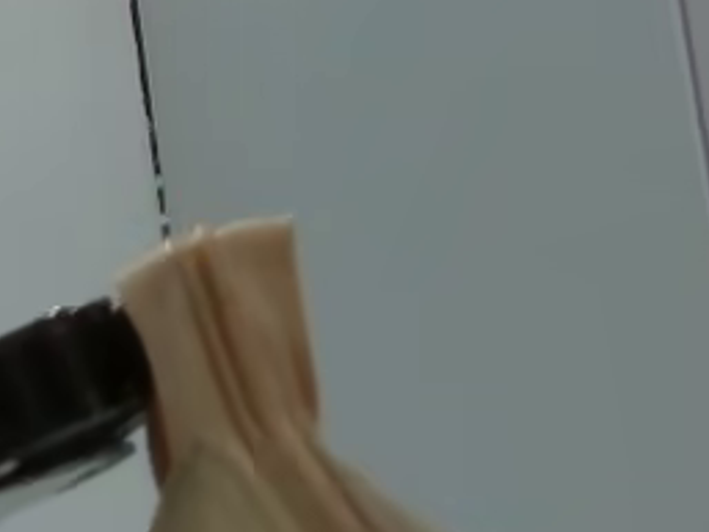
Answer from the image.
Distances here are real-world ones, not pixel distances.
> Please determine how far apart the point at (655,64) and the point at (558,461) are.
Estimated: 160 millimetres.
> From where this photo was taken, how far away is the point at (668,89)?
Somewhere near 596 millimetres.
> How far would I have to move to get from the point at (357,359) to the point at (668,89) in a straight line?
Around 226 millimetres.
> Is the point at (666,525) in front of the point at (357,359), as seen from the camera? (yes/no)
Yes.
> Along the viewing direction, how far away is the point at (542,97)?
Looks like 649 millimetres.
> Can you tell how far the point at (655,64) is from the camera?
The camera is 600 millimetres from the point at (655,64).
